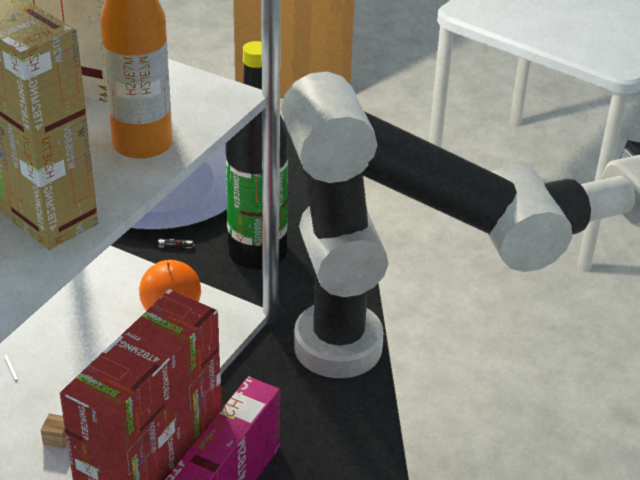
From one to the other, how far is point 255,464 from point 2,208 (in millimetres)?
383

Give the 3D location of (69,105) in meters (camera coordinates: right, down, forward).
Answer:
(-0.208, -0.112, 1.027)

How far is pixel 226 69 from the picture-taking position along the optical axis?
3.13m

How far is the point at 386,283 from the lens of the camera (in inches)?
98.52

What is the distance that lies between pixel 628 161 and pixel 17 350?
731 mm

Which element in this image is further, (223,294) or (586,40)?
(586,40)

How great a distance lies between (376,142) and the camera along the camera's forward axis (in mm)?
1233

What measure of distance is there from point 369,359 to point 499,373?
93.9cm

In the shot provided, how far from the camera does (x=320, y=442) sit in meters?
1.35

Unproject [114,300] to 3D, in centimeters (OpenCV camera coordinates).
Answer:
(-25.0, 7.4, 150.3)

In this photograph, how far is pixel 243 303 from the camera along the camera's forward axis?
4.938 feet

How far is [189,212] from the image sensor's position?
1.65m

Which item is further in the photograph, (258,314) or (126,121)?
(258,314)

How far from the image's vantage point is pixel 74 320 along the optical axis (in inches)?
58.03

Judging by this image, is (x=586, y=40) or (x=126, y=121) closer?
(x=126, y=121)

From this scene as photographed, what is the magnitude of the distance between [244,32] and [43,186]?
1.91m

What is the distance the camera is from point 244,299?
152.9cm
